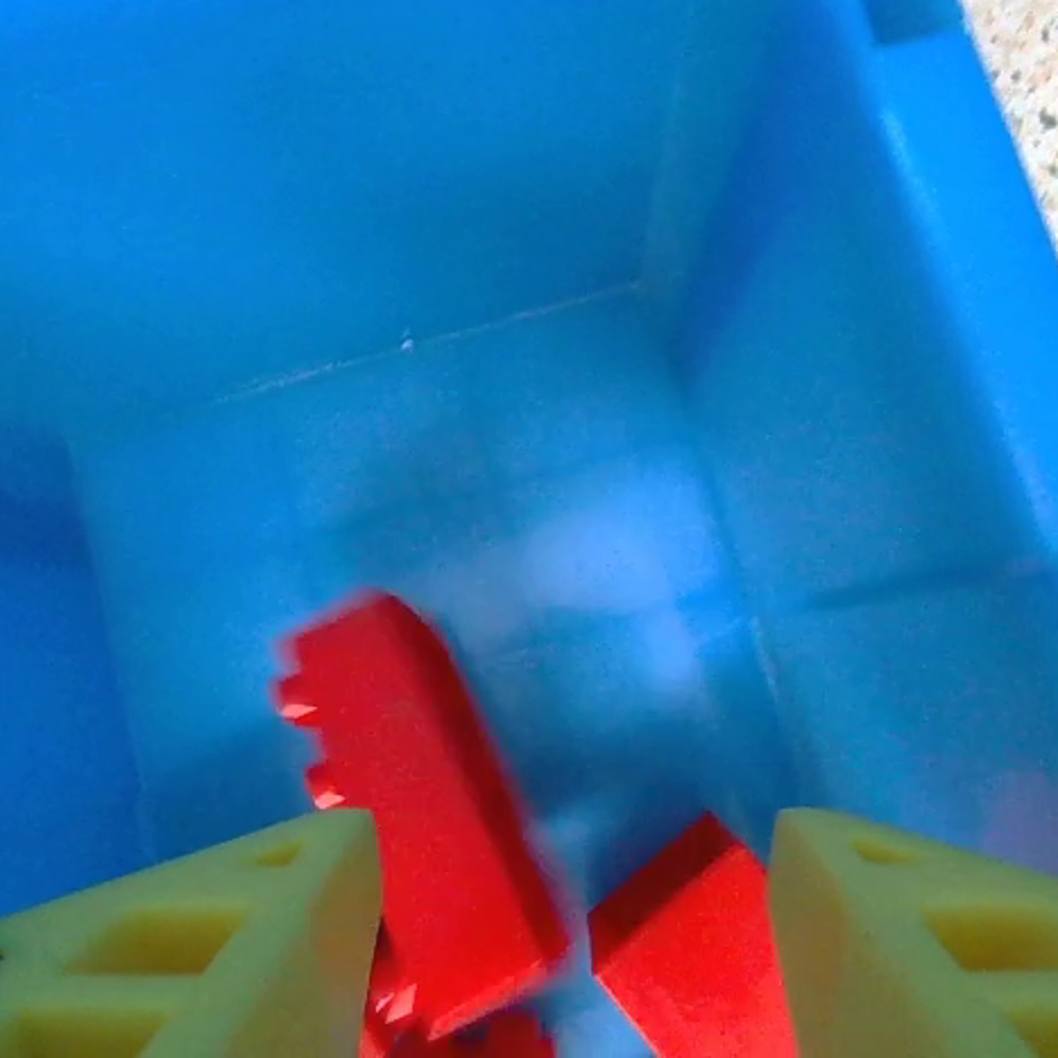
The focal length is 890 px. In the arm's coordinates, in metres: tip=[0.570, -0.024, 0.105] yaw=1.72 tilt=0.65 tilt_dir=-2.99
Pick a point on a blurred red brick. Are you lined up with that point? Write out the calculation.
Blurred red brick: at (422, 812)
Where the gripper would land if lowered vertically: (572, 778)
Error right in the image ≈ -0.022 m
Error up in the image ≈ -0.002 m
Image right, in the arm's axes = (cos(yaw), sin(yaw)) = (cos(1.72), sin(1.72)) = (-0.149, 0.989)
Image up, in the arm's axes = (-sin(yaw), cos(yaw)) = (-0.989, -0.149)
Move = error right · image right + error up · image up = -0.022 · (-0.149, 0.989) + (-0.002) · (-0.989, -0.149) = (0.005, -0.021) m
Target = tip + move = (0.570, -0.024) + (0.005, -0.021) = (0.575, -0.045) m
Length of the move = √(0.005² + (-0.021)²) = 0.022 m
Lined up (within 0.02 m)? 0.022 ≥ 0.02, so no
